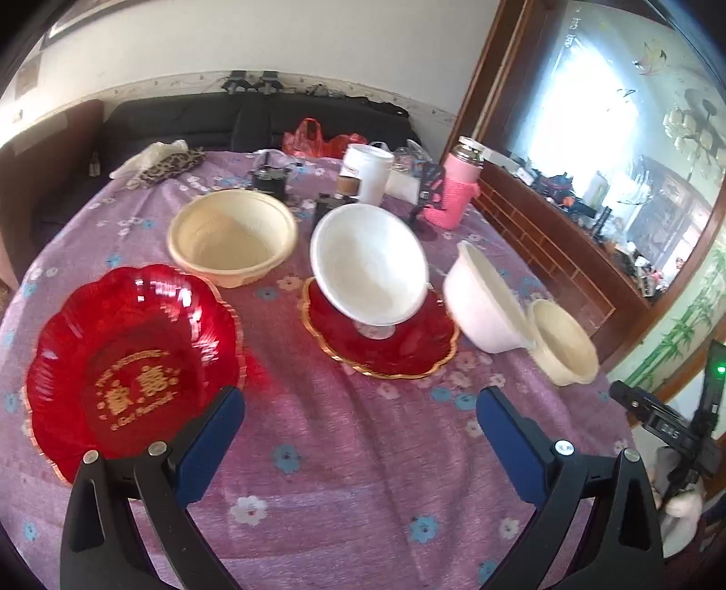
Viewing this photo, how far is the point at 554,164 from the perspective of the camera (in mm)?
1022

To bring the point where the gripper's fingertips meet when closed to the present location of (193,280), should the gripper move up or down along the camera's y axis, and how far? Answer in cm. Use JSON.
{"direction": "up", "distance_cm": 5.7}

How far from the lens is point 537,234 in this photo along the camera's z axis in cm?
94.3

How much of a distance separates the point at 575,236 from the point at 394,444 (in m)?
1.020

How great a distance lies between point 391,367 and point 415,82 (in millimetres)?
1865

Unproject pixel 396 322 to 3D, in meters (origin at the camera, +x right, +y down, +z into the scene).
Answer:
(0.035, 0.015, 0.270)

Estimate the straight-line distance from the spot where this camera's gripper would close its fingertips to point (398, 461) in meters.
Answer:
0.114

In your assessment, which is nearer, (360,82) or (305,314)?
(305,314)

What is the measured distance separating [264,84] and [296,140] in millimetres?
548

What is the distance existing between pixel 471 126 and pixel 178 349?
5.988ft

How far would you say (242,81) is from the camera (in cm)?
101.5

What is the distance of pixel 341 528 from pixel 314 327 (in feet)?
0.539

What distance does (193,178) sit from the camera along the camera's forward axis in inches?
16.92

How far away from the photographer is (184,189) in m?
0.393

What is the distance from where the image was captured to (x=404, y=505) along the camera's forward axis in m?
0.170

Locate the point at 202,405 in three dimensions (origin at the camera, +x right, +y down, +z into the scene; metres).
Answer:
(-0.123, 0.077, 0.181)

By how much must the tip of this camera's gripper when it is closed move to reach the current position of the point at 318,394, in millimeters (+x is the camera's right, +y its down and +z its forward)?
(-35, 38, 91)

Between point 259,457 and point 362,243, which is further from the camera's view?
point 362,243

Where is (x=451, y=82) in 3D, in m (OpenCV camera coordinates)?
(0.613, -1.516, 1.356)

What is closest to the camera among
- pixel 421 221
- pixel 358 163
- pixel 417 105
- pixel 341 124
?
pixel 358 163

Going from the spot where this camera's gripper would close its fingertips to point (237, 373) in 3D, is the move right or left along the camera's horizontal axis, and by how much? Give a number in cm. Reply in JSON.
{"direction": "left", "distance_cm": 8.4}

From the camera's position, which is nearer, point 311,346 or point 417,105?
point 311,346

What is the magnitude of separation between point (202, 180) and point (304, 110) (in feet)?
3.457

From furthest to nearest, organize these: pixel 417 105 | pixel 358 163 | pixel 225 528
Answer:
pixel 417 105 > pixel 358 163 > pixel 225 528

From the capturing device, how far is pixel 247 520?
0.441 feet

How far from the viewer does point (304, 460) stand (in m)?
0.179

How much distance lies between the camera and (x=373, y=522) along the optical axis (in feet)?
0.512
